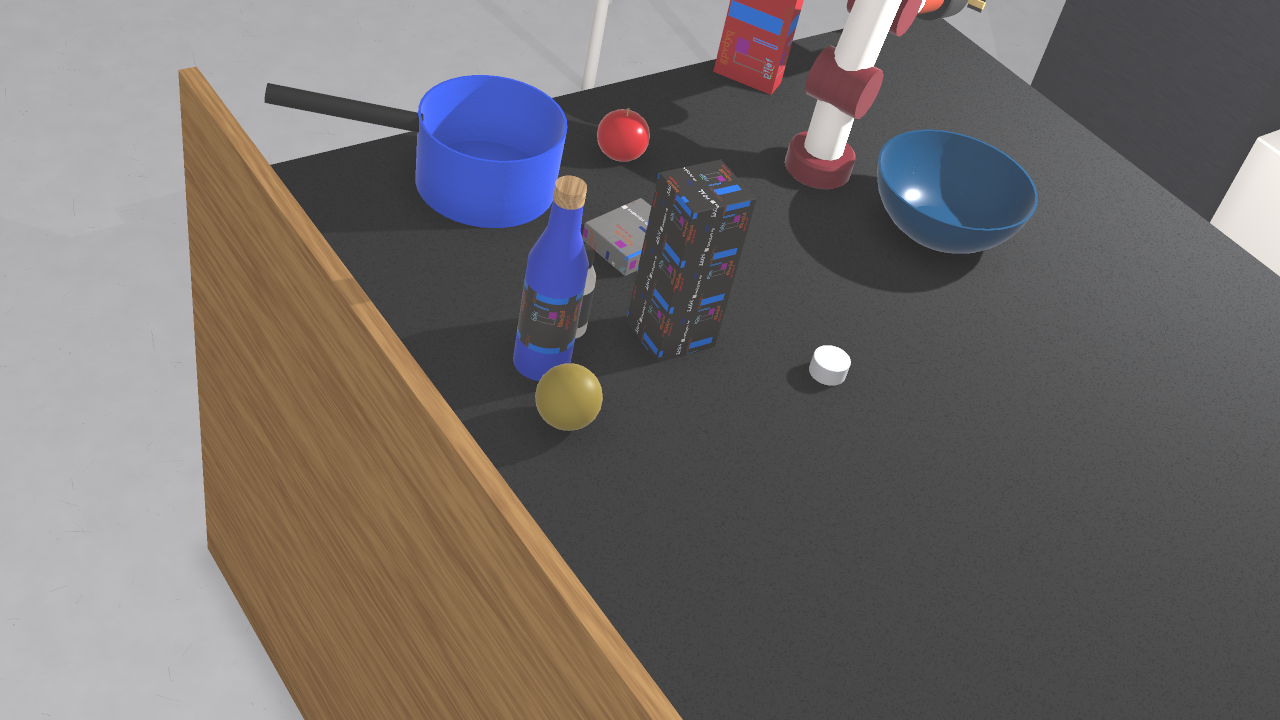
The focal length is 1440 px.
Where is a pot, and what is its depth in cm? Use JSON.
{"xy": [473, 130], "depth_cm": 173.9}
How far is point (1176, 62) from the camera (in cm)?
287.3
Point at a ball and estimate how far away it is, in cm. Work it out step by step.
Location: (568, 397)
Edge pixels: (545, 373), (592, 420)
Size in the image = sqrt((592 - 545)^2 + (420 - 373)^2) = 66 px
True size: about 6.5 cm
Distance = focal length * true size / size in the image = 1440 * 6.5 / 66 = 141.8 cm
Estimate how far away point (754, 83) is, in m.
1.943
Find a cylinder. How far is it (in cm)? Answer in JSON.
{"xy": [829, 365], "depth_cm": 153.8}
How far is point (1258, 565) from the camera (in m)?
1.463
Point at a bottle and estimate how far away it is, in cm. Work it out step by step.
Location: (553, 285)
Edge pixels: (526, 273), (585, 283)
Size in the image = sqrt((585 - 526)^2 + (283 - 273)^2) = 60 px
True size: about 5.8 cm
Distance = focal length * true size / size in the image = 1440 * 5.8 / 60 = 139.2 cm
